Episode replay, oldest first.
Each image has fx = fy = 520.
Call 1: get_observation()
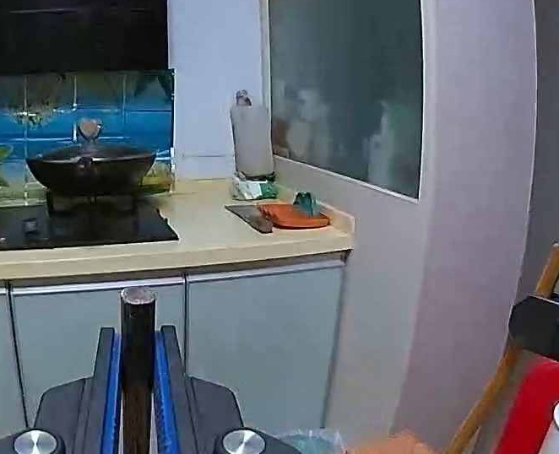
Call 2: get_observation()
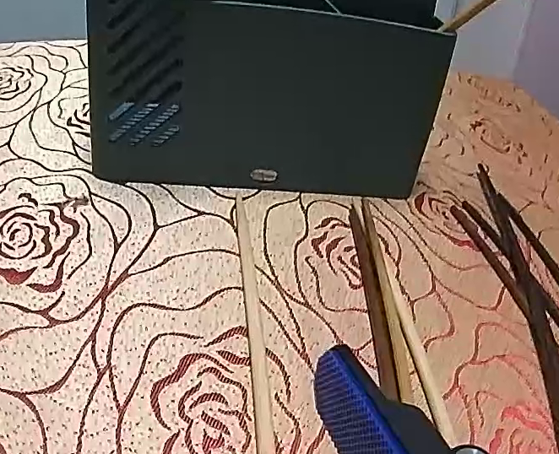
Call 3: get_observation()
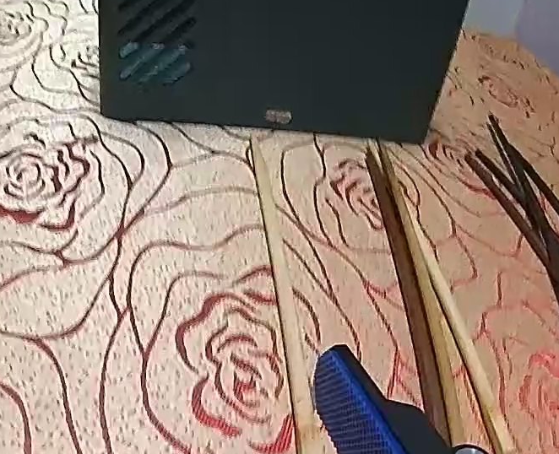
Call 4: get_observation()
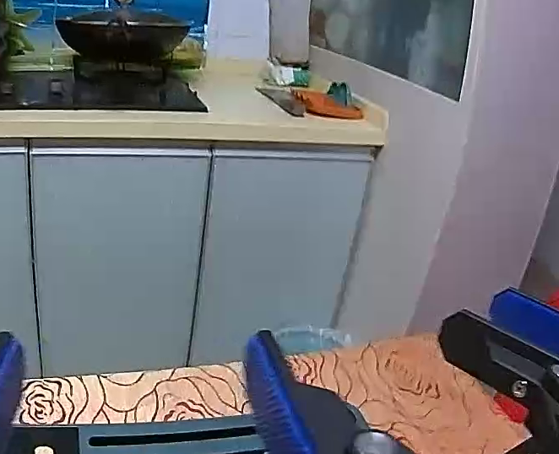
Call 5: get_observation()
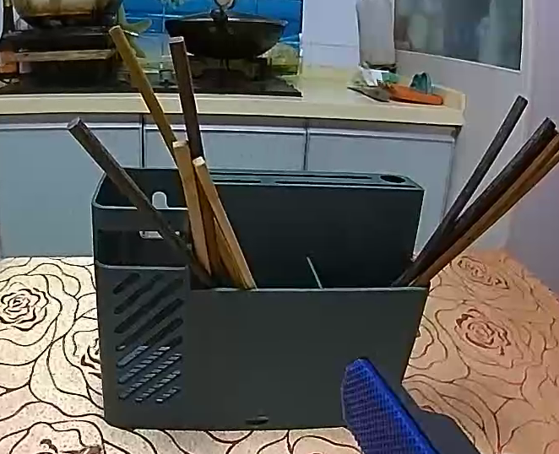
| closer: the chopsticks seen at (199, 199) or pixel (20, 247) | chopsticks seen at (199, 199) |
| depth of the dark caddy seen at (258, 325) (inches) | 12.1 |
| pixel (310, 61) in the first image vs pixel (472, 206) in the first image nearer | pixel (472, 206) in the first image |
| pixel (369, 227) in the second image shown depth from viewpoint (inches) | 11.6 |
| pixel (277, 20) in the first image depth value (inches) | 58.4 |
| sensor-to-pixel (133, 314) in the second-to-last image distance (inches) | 45.2 |
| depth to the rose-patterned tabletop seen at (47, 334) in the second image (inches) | 7.9 |
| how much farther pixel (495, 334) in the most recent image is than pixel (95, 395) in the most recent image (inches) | 5.3 |
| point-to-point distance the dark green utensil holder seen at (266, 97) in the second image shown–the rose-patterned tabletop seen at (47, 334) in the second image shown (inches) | 6.6 |
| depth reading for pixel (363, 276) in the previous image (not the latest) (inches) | 48.8 |
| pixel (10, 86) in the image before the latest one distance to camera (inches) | 40.2 |
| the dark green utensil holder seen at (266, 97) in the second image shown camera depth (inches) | 11.1 |
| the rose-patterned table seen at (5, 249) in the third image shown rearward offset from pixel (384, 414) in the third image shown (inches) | 3.9 |
